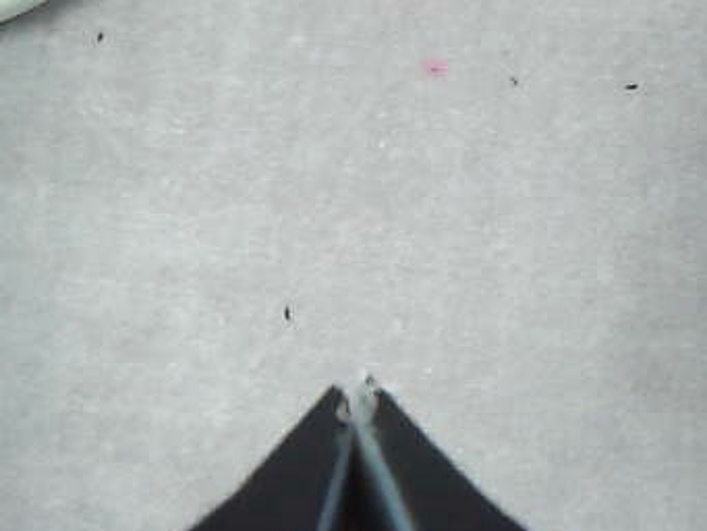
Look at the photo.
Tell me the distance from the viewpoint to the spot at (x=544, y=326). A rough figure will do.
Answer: 39 cm
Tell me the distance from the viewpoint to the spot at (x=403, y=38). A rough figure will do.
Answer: 43 cm
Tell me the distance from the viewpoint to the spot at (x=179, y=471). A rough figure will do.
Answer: 38 cm
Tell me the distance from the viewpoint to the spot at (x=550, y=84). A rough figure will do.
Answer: 42 cm
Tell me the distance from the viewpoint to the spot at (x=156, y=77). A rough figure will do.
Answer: 43 cm
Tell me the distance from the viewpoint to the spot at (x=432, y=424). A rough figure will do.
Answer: 38 cm
